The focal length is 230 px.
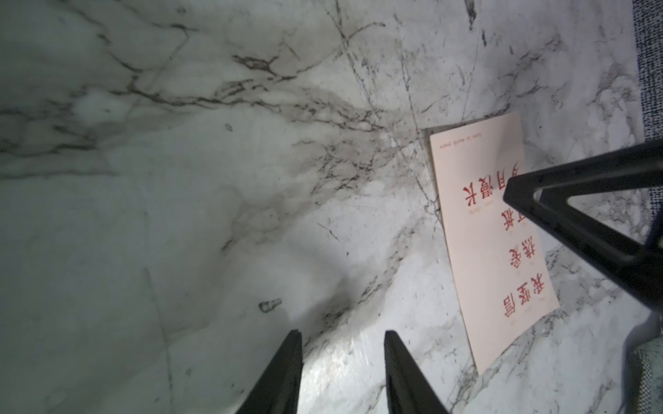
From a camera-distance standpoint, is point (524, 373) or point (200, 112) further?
point (524, 373)

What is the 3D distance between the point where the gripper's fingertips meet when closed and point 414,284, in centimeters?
4.8

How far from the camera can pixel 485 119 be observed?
143mm

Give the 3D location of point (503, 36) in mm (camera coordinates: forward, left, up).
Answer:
(149, -106, 106)

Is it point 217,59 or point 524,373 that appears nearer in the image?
point 217,59

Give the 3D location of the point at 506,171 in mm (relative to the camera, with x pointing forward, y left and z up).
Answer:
(152, -110, 25)

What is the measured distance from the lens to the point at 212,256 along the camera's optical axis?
82 mm

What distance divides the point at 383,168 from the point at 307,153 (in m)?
0.038

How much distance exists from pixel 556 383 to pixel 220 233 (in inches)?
10.40

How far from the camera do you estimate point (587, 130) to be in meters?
0.201

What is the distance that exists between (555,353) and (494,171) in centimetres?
14.9

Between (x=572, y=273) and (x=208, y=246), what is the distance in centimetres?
26.3

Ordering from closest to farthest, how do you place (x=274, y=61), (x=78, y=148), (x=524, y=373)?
(x=78, y=148) < (x=274, y=61) < (x=524, y=373)

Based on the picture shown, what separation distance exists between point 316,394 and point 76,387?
7.7 cm

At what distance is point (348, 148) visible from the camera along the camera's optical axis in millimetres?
104

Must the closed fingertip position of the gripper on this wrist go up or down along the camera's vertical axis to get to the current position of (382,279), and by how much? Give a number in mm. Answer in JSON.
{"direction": "up", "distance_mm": 20}

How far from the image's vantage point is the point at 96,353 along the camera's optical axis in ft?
0.229

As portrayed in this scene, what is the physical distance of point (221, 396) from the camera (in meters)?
0.082

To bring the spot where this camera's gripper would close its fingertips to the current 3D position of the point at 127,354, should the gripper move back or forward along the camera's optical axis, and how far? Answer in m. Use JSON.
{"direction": "back", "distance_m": 0.022}

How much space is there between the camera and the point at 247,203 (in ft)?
0.285

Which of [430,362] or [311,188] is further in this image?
[430,362]

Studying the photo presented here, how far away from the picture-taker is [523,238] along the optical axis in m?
0.160

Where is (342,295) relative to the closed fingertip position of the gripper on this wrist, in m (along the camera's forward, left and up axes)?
(0.007, -0.001, 0.016)

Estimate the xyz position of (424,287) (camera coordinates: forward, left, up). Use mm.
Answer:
(123, -45, -38)

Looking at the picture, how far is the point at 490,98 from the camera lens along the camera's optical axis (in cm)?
14.5

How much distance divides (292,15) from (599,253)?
161 millimetres

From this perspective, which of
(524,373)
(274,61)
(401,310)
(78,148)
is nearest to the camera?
(78,148)
